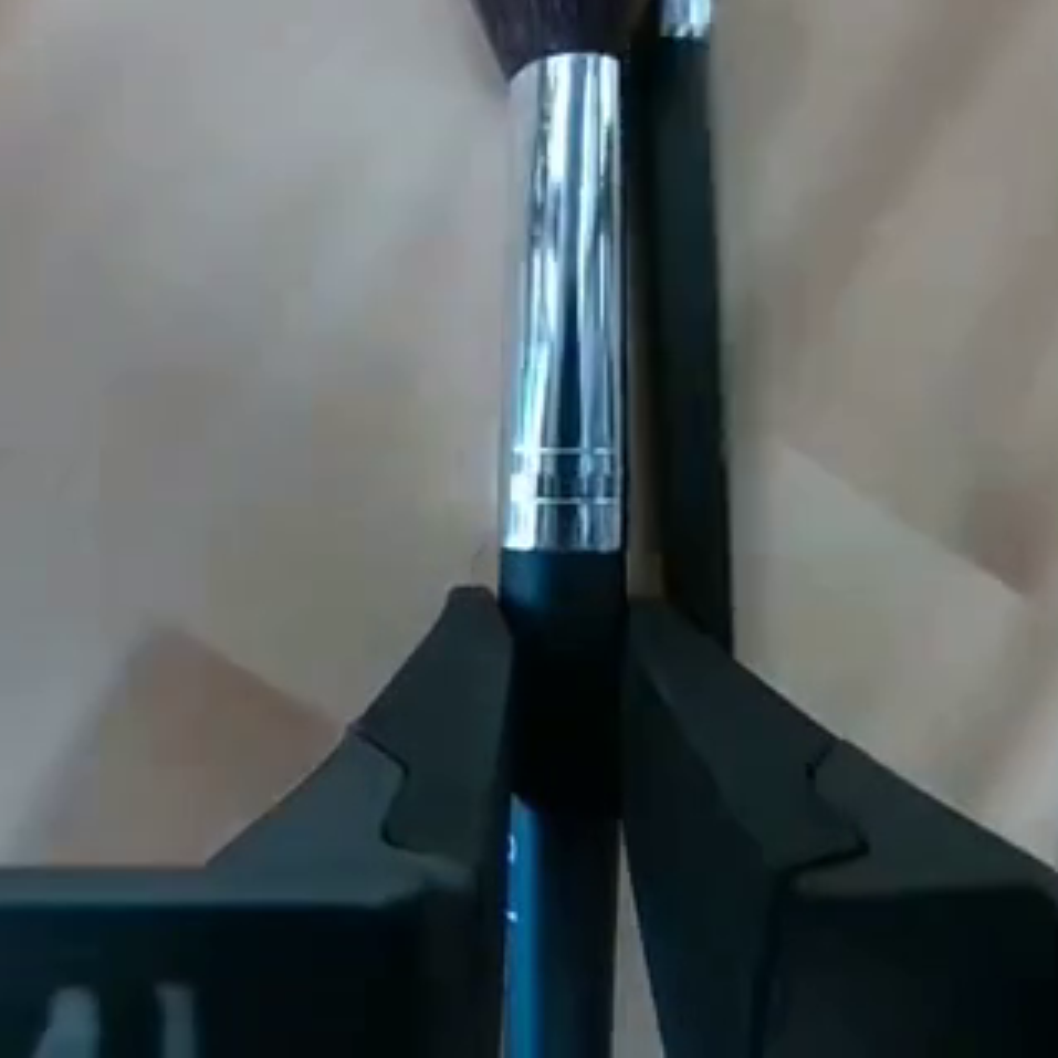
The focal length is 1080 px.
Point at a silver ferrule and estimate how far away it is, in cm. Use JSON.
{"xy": [562, 499], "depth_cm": 9.5}
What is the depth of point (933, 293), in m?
0.105
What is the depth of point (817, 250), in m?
0.104
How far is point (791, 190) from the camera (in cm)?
10.3
